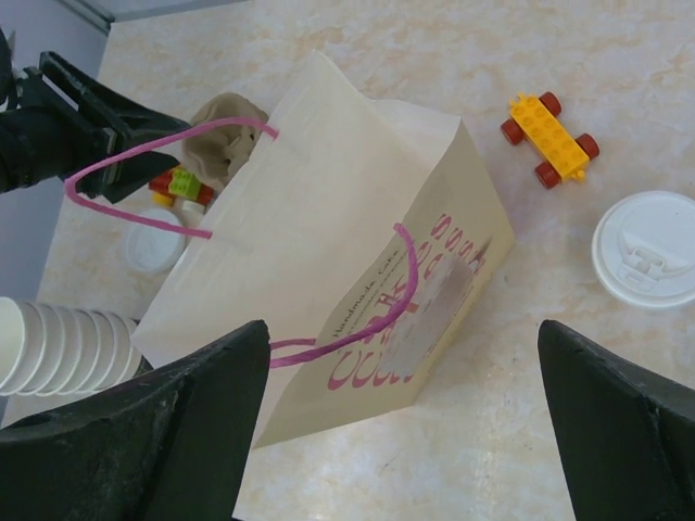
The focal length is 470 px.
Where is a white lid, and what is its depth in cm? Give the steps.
Position in the image: (657, 243)
Endpoints: (658, 191), (658, 308)
Size in pixels = 308 - 191 = 117 px
Real size ≈ 8.7 cm
Distance from the camera = focal length · real size / size in pixels = 470 · 8.7 / 117 = 34.9 cm
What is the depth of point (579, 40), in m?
0.520
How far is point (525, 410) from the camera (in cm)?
45.7
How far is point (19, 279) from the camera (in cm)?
75.8
